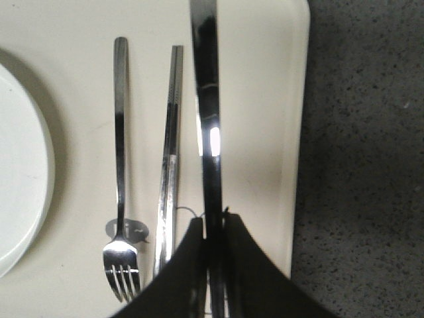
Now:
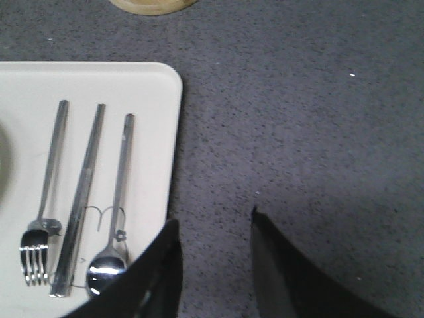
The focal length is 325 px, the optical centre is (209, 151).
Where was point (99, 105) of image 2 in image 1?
[174, 48]
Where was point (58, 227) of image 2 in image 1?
[144, 232]
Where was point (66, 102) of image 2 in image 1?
[124, 40]
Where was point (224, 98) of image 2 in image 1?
[380, 34]
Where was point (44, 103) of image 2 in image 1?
[91, 42]
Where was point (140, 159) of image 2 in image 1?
[244, 140]
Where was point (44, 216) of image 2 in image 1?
[122, 215]
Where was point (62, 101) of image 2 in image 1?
[118, 38]
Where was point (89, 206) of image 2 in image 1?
[179, 206]
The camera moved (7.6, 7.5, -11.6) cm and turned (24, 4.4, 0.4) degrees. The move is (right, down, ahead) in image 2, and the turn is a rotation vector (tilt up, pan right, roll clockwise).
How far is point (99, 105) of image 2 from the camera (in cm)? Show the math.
Match in image 1: (174, 48)
Lens distortion: small
With the camera's turn undone = (174, 48) rotated by (-24, -4.4, -0.4) degrees = (150, 188)
Parallax in y = 188 - 105 = 83 px
Pixels from centre = 188 - 151 = 37 px
Depth = (focal length * move down - pixels from centre * move ahead) / parallax = (325 * 7.5 - 37 * (-11.6)) / 83 = (2437.5 - (-429.2)) / 83 = 2866.7 / 83 = 34.5 cm
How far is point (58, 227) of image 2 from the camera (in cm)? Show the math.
Match in image 1: (144, 232)
Lens distortion: small
With the camera's turn undone = (144, 232) rotated by (-24, -4.4, -0.4) degrees = (100, 410)
Parallax in y = 410 - 227 = 183 px
Pixels from centre = 410 - 151 = 259 px
Depth = (focal length * move down - pixels from centre * move ahead) / parallax = (325 * 7.5 - 259 * (-11.6)) / 183 = (2437.5 - (-3004.4)) / 183 = 5441.9 / 183 = 29.7 cm
